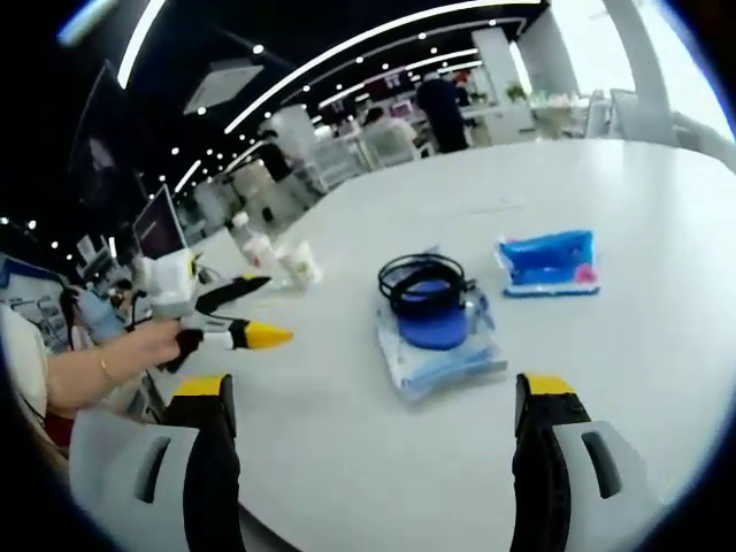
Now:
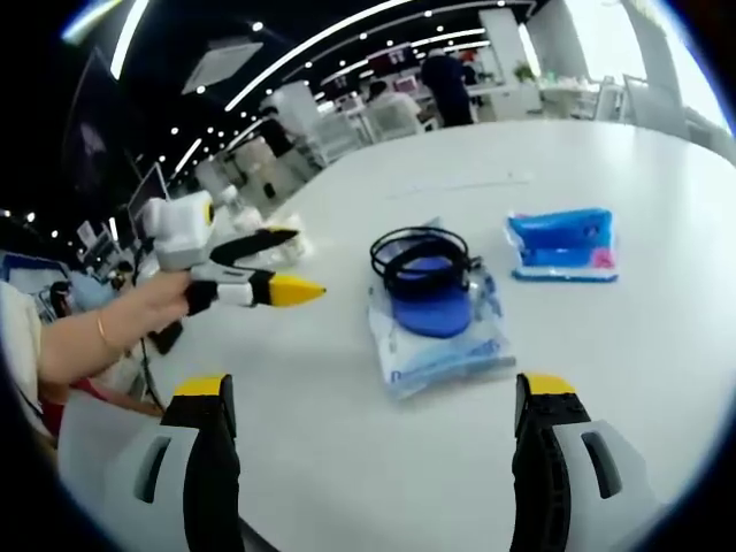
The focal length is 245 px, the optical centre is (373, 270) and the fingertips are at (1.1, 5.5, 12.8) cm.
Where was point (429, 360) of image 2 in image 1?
[433, 368]
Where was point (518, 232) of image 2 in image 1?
[508, 256]
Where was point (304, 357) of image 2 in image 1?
[318, 371]
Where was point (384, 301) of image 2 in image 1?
[391, 321]
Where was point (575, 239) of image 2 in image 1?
[560, 259]
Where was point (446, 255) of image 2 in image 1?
[445, 279]
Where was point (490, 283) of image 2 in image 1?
[484, 301]
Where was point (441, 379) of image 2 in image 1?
[443, 382]
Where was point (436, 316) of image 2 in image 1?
[437, 332]
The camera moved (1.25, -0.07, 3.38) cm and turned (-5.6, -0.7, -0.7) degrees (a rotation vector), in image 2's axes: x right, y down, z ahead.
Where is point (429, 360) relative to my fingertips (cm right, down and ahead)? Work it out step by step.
In image 1: (433, 368)
Lens distortion: too large to triangulate
Depth by eye ≈ 18.2 cm
Right of the camera ≈ 4.5 cm
Down from the camera ≈ 7.2 cm
Offset = (right, down, depth) - fingertips = (4.5, 7.2, 18.2) - (1.1, 5.5, 12.8) = (3.4, 1.7, 5.4) cm
Would closing now pinch that exact spot? no
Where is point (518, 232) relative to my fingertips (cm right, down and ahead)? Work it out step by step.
In image 1: (508, 256)
Lens distortion: too large to triangulate
Depth by eye ≈ 22.6 cm
Right of the camera ≈ 15.5 cm
Down from the camera ≈ -4.1 cm
Offset = (right, down, depth) - fingertips = (15.5, -4.1, 22.6) - (1.1, 5.5, 12.8) = (14.4, -9.6, 9.8) cm
Would closing now pinch that exact spot? no
